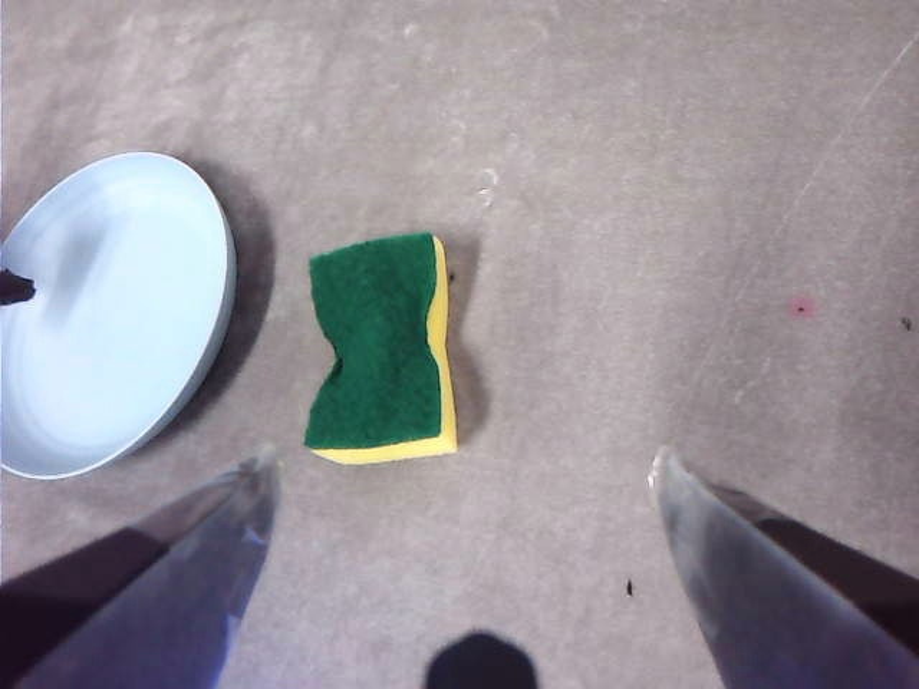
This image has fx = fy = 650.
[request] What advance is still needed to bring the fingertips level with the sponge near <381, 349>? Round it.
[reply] Looks like 0.15 m.
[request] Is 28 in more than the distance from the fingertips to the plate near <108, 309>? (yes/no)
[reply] Yes.
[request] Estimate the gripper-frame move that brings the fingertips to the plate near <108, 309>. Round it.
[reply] Go 0.22 m to the left, 0.05 m down and 0.26 m forward.
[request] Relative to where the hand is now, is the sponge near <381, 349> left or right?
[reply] That's left.
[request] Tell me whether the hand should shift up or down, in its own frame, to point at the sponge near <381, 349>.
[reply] Move down.
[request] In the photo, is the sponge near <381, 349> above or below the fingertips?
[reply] In the photo, the sponge near <381, 349> is above the fingertips.
